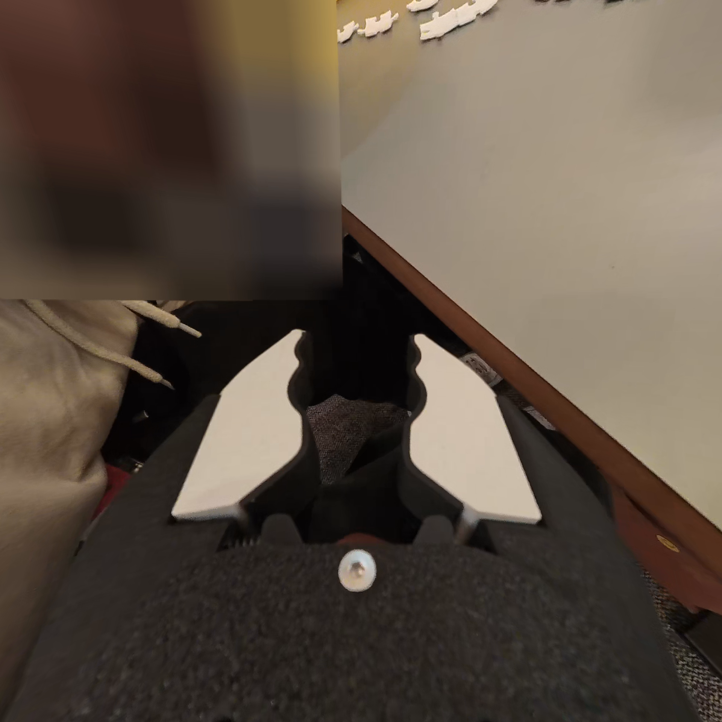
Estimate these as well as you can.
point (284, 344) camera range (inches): 4
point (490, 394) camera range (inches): 4
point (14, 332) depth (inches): 6
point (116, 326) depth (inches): 9
